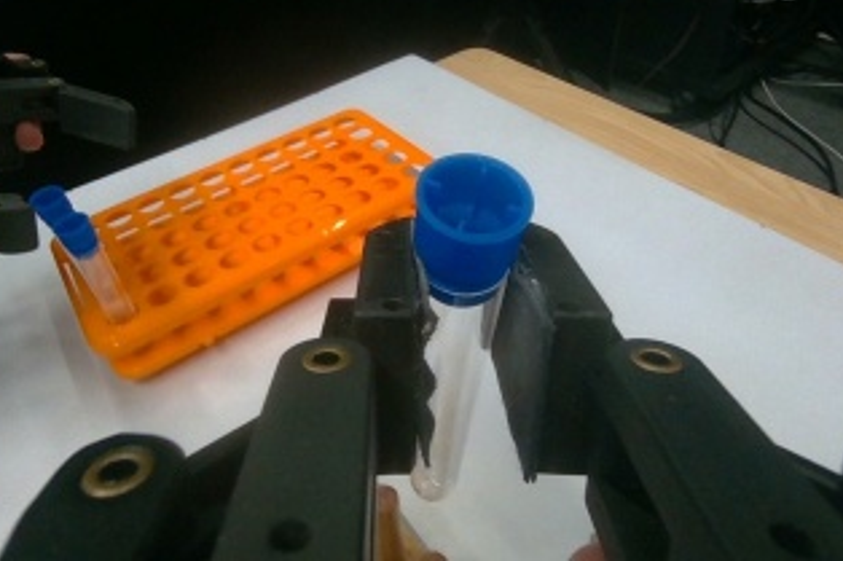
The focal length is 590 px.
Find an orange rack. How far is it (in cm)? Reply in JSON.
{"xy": [224, 242], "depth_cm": 37.2}
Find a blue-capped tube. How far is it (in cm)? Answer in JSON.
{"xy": [473, 191], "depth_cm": 7.2}
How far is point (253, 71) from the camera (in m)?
1.19
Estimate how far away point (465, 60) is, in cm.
67.6
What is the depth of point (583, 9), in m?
1.54
